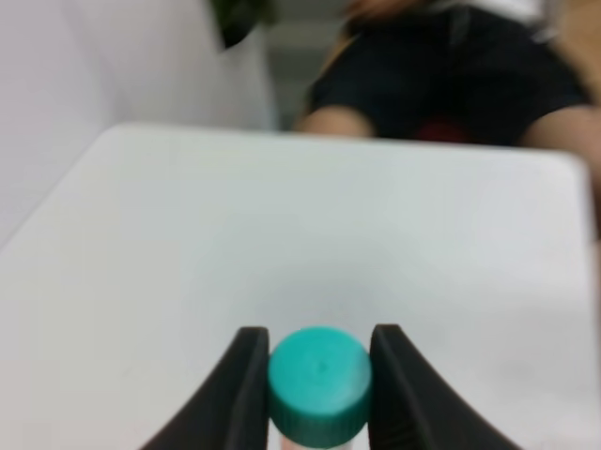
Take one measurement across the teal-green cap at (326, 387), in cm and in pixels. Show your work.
Real size: about 1.8 cm
Edge pixels: (269, 387), (370, 387)
Size in pixels = 370 - 269 = 101 px
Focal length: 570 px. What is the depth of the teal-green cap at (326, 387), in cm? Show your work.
Depth = focal length * real size / size in pixels = 570 * 1.8 / 101 = 10.2 cm
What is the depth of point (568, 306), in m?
0.481
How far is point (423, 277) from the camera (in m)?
0.526
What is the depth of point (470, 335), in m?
0.474
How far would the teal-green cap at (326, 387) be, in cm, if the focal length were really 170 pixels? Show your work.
Depth = focal length * real size / size in pixels = 170 * 1.8 / 101 = 3.0 cm
